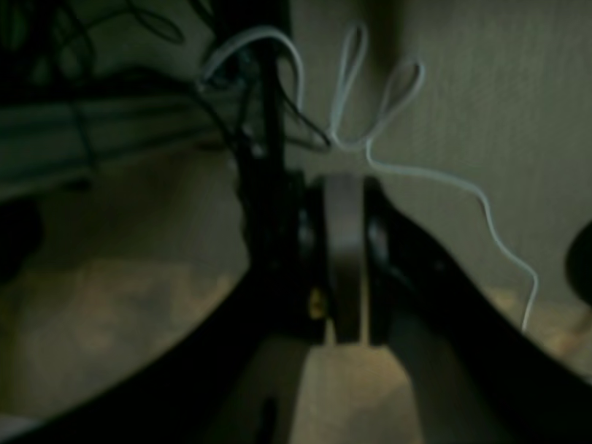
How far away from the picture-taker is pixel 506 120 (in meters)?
0.28

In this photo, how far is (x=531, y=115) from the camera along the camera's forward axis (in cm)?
27.3

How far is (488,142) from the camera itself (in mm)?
289

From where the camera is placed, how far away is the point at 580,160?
27.3 cm
